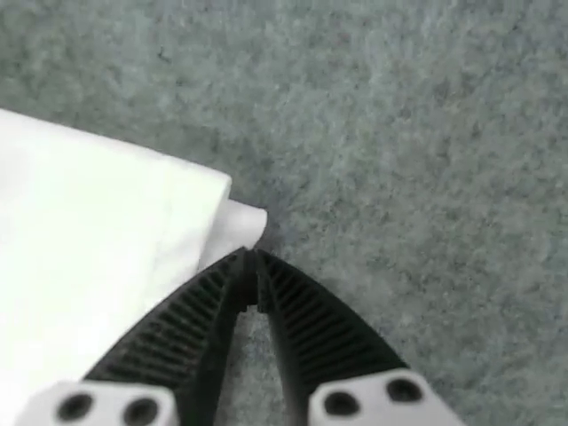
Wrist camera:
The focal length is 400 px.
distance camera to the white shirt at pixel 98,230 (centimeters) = 13
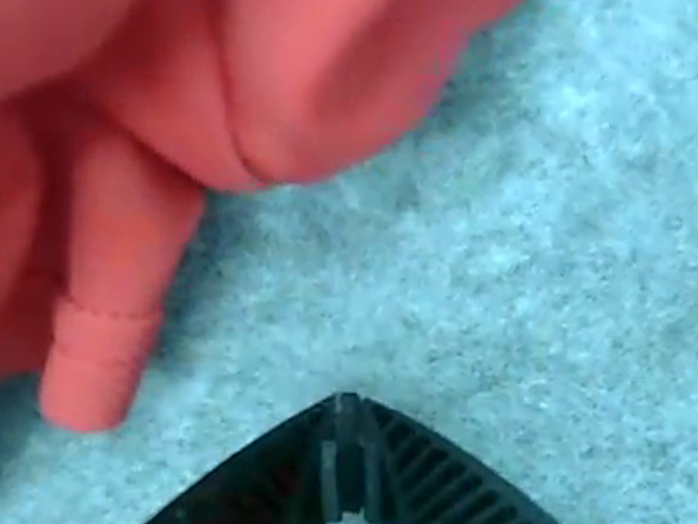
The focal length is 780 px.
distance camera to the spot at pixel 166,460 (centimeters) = 13
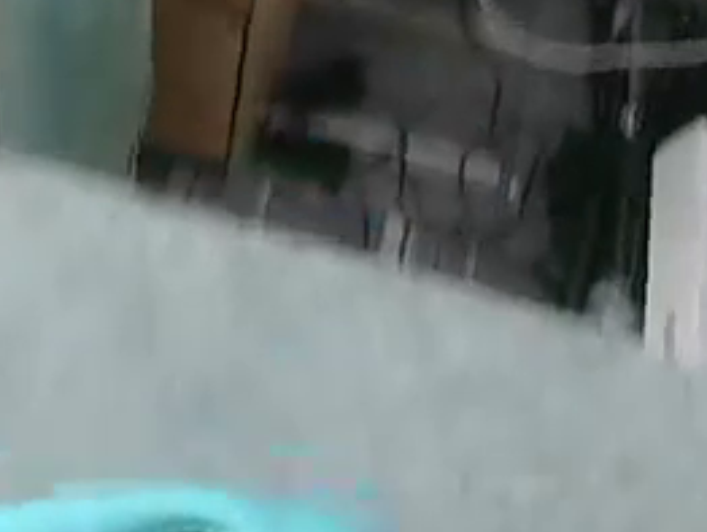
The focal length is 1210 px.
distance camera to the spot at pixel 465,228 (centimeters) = 152
